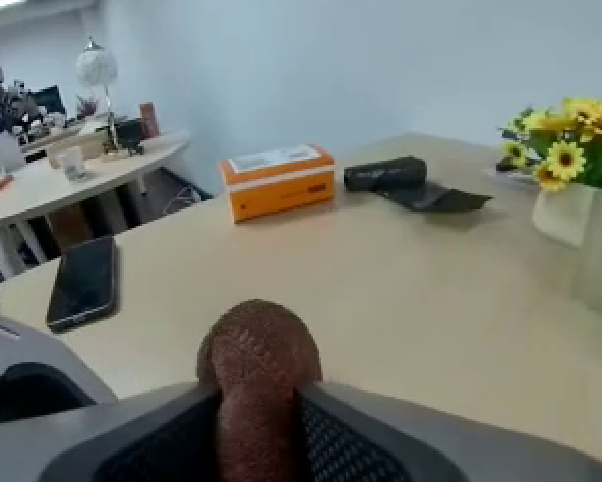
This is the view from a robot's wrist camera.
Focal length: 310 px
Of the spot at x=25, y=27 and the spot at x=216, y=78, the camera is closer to the spot at x=216, y=78.
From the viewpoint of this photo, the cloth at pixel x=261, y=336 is 10.5cm away.
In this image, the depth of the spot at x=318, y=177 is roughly 43.0cm.
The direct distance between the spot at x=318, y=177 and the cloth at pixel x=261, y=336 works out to 34.9cm.
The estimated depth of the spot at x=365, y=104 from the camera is 88.1cm.
